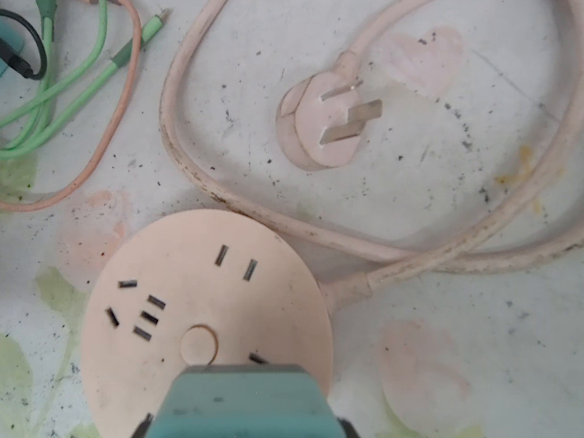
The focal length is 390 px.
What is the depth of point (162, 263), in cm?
15.6
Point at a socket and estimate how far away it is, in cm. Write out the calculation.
Pixel: (207, 293)
Opposite edges: (81, 351), (318, 285)
Size in the image = √((318 - 81)² + (351 - 285)²) = 246 px
True size ≈ 9.8 cm
Distance from the camera = focal length · true size / size in the image = 390 · 9.8 / 246 = 15.5 cm
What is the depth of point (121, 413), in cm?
15.0
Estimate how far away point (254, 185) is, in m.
0.183
